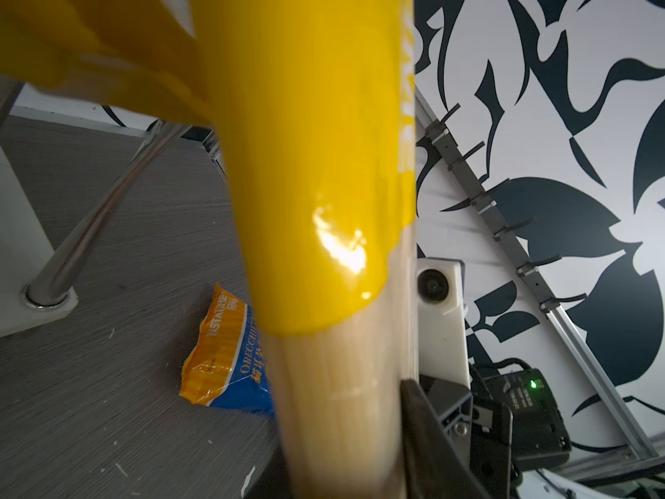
1. In this picture, how far from the camera is pixel (322, 45)? Report lengths in mm.
Maybe 41 millimetres.
2. In this picture, how far from the camera is pixel (564, 245)? Report lengths in mm.
Maybe 481 millimetres.
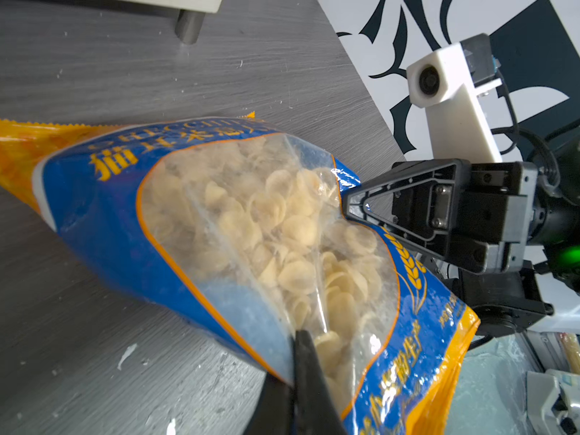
3. In this picture, how far from the camera is pixel (49, 276)? Report lengths in mm.
Maybe 165 millimetres.
4. In this picture, how far from the camera is pixel (419, 247)? Report lengths in mm.
Maybe 170 millimetres.
